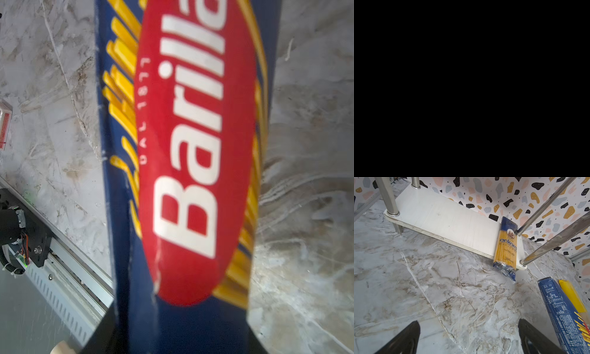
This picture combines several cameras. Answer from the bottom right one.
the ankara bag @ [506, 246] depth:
36 cm
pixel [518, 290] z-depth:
41 cm
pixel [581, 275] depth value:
69 cm
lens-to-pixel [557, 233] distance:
63 cm
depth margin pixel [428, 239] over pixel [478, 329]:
8 cm
